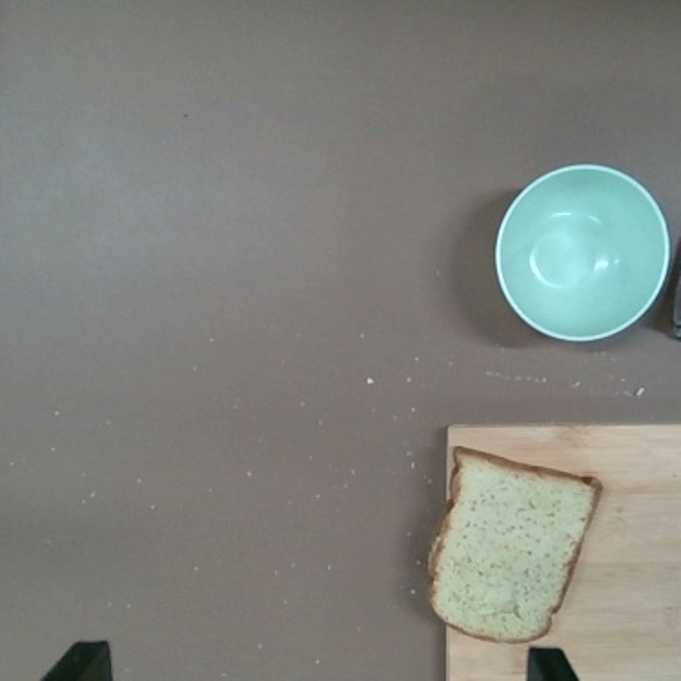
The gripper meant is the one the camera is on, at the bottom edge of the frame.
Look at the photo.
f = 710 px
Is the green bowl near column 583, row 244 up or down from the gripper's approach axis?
up
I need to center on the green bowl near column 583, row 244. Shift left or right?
right
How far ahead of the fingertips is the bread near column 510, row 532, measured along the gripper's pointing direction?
36.1 centimetres
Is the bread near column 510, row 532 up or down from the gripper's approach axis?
down
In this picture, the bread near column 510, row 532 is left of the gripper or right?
right
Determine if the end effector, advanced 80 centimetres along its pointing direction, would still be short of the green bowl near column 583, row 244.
no
